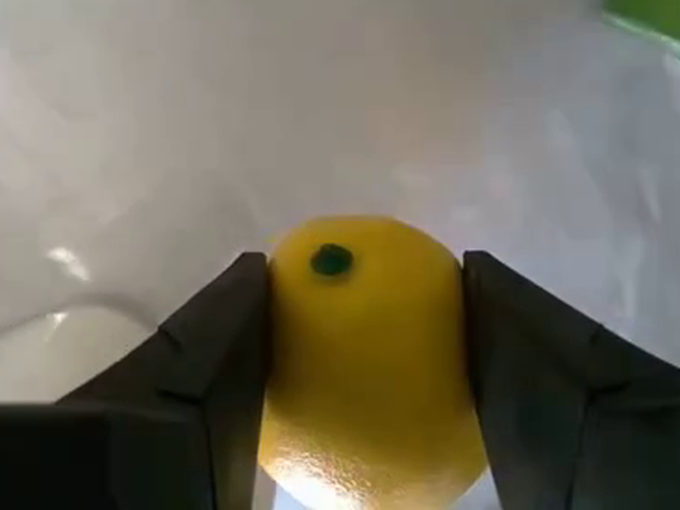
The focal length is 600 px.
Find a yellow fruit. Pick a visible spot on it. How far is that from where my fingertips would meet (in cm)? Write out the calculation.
Where the fingertips would meet: at (365, 286), depth ≈ 11.0 cm
Yellow fruit: at (365, 329), depth ≈ 8.7 cm
Forward = object depth - fingertip depth = 8.7 - 11.0 = -2.3 cm
Right of the fingertips ≈ -0.2 cm
Down from the fingertips ≈ 0.2 cm
Straight-line distance = √(forward² + right² + down²) = √((-2.3)² + (-0.2)² + 0.2²) = 2.3 cm
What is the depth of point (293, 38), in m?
0.144
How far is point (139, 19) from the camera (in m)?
0.150
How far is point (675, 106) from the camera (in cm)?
13.1
